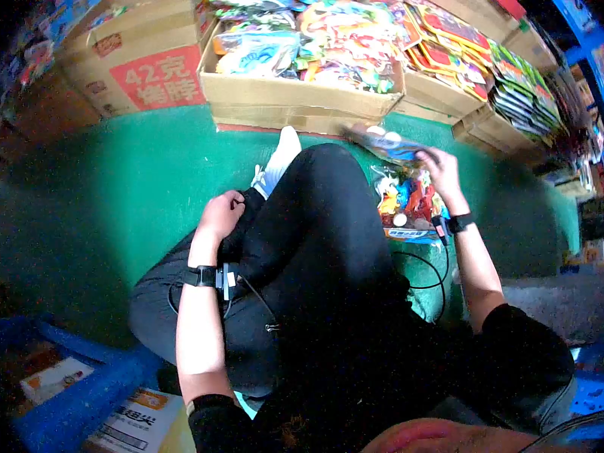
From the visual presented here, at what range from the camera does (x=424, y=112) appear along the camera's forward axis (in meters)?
0.721

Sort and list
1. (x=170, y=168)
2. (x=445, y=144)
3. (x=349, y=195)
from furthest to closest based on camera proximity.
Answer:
(x=445, y=144) > (x=170, y=168) > (x=349, y=195)

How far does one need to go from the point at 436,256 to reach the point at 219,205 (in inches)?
26.91

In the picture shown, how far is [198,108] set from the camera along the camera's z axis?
0.655 metres

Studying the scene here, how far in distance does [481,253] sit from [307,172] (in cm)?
40.3

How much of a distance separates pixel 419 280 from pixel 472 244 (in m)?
0.302

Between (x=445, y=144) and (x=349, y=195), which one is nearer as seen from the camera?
(x=349, y=195)

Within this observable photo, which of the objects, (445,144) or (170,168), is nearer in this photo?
(170,168)

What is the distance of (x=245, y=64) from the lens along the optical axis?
45.4 cm

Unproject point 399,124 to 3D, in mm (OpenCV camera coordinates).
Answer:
(358, -382, 743)

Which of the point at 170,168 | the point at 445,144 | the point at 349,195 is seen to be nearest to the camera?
the point at 349,195

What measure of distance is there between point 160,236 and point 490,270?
0.813 meters

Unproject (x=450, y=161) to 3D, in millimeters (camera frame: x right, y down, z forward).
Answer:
(307, -139, 397)

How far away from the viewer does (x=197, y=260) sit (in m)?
0.365

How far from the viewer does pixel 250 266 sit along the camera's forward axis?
48.3 centimetres

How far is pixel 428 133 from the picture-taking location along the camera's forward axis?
0.782 metres

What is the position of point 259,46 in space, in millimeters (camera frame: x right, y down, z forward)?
(-112, -455, 447)

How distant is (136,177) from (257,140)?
40.1 cm

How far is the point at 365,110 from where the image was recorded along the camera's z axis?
0.528 m

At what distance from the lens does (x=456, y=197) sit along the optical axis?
40.1 centimetres

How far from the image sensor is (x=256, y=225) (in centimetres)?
51.6

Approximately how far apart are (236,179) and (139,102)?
18.16 inches
